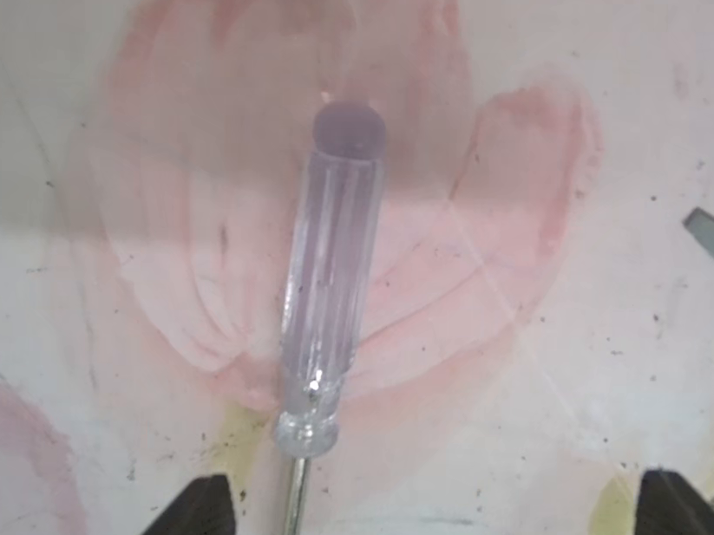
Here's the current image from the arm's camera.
<question>What's the z-distance of the spot at (161, 486) from the camera? Reply in plain English.</question>
<answer>It's about 16.3 cm away.</answer>
<question>The spot at (86, 398) — depth? Reply in plain English.</question>
<answer>Around 15.5 cm.</answer>
<question>Find the real distance, not the image one, between the spot at (477, 193) and the spot at (536, 361). Reply in plain English.</question>
<answer>Roughly 4.4 cm in a straight line.</answer>
<question>I want to know how far the spot at (58, 165) is from the camera. Reply in plain English.</question>
<answer>Roughly 13.6 cm from the viewpoint.</answer>
<question>Estimate how far from the lens the spot at (429, 211) is. Reply in plain English.</question>
<answer>The camera is 13.5 cm from the spot at (429, 211).</answer>
<question>Please estimate how far the spot at (58, 165) lies from the spot at (86, 398). Reply in plain English.</question>
<answer>I'd say 5.3 cm.</answer>
<question>How far does the camera sit from the spot at (477, 193)? Reply in plain English.</question>
<answer>Around 13.3 cm.</answer>
